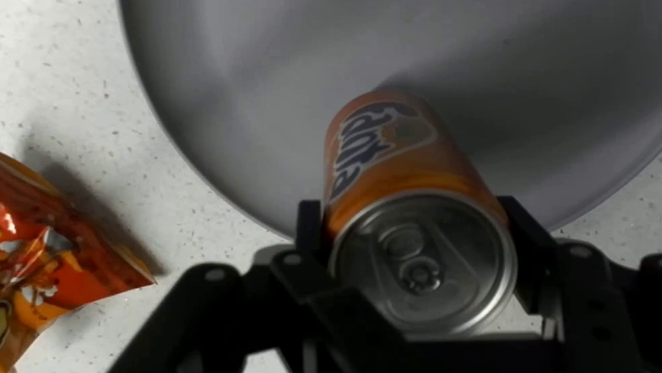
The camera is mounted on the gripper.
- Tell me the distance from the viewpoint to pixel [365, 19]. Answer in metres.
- The depth is 0.224 metres.
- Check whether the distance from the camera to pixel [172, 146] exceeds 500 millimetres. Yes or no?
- no
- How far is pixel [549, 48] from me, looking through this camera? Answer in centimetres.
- That's 22.9 centimetres.
